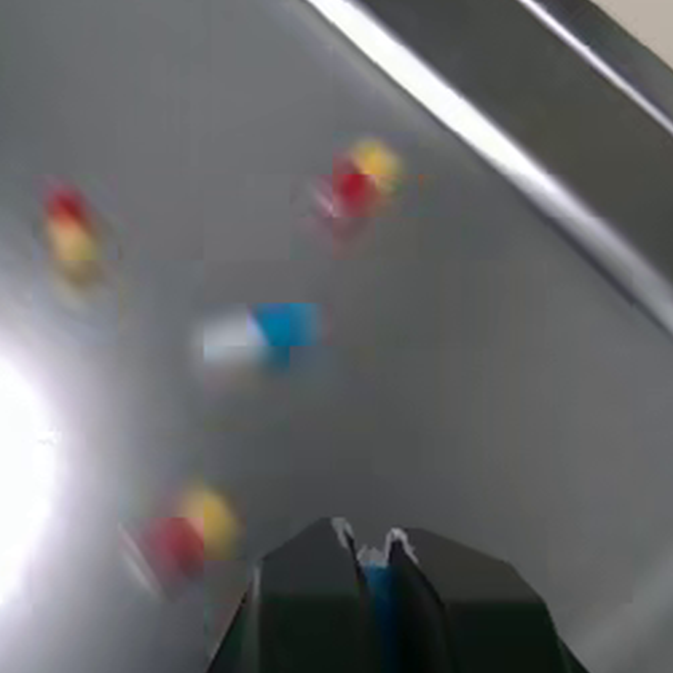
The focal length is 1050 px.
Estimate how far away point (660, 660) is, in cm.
18.3
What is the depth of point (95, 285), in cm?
20.4
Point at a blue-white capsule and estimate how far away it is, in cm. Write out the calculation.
Position in the image: (256, 339)
Edge pixels: (196, 343), (319, 332)
Apparent size = √((319 − 196)² + (343 − 332)²) = 123 px
Physical size ≈ 2.4 cm
Depth = focal length × physical size / apparent size = 1050 × 2.4 / 123 = 20.5 cm
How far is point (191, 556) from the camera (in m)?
0.18
